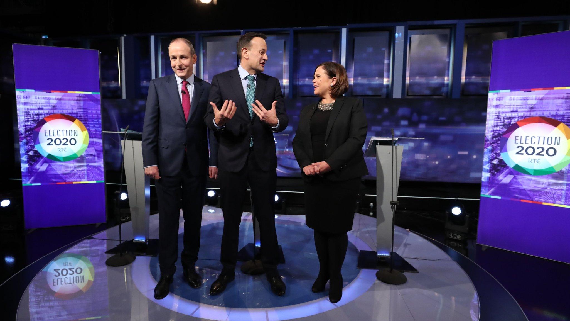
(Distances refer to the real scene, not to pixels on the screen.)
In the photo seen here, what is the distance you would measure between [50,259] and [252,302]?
2.10m

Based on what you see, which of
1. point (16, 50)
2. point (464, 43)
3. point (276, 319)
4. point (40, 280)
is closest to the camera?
point (276, 319)

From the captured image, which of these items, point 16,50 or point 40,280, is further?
point 16,50

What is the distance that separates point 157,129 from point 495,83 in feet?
11.0

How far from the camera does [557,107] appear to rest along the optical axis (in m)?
2.92

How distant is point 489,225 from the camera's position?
3.34 m

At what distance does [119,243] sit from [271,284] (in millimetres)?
1733

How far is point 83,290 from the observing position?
7.54ft

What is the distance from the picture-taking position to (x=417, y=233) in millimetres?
3730

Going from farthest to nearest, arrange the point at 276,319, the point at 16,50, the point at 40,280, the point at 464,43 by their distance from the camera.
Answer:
the point at 464,43, the point at 16,50, the point at 40,280, the point at 276,319

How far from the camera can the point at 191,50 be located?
7.21 feet

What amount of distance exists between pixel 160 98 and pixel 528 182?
11.6ft

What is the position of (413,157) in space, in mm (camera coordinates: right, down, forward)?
(2265, -47, 5426)

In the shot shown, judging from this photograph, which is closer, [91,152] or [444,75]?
[91,152]

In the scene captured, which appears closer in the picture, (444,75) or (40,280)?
(40,280)

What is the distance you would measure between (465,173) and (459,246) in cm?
237

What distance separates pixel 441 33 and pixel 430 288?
454 cm

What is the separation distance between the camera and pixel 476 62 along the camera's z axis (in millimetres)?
5262

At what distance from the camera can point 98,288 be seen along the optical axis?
2.33m

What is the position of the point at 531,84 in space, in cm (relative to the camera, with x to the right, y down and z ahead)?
(244, -75, 304)

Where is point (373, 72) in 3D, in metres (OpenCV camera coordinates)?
(1.59, -1.57, 5.51)

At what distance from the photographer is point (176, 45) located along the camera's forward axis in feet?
6.93

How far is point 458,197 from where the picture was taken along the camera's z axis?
500 centimetres
